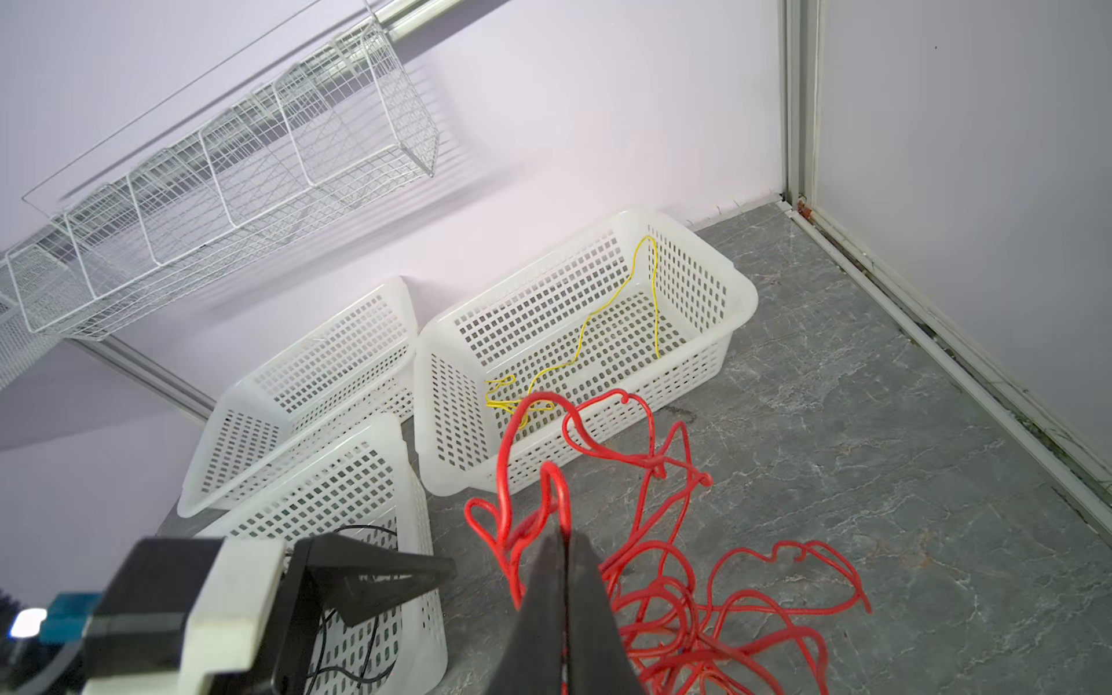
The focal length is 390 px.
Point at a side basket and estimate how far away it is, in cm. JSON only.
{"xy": [511, 331], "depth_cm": 55.5}
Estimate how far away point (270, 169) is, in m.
0.549
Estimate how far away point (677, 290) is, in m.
0.474
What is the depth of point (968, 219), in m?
0.348
